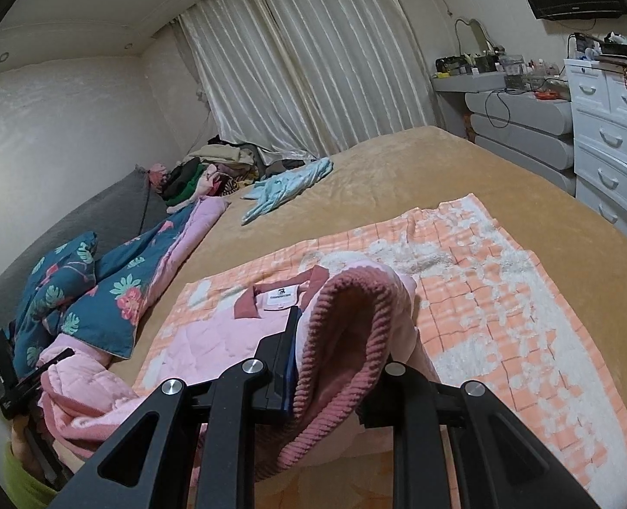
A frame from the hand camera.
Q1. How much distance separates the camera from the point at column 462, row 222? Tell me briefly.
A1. It's roughly 543 mm from the lens.

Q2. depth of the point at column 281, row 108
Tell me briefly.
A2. 2399 mm from the camera.

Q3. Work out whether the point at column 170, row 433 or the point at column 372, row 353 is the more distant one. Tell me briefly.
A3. The point at column 372, row 353, it's more distant.

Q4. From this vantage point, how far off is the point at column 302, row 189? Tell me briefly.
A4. Roughly 1226 mm.

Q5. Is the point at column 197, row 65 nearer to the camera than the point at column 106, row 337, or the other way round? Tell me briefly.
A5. The point at column 106, row 337 is closest.

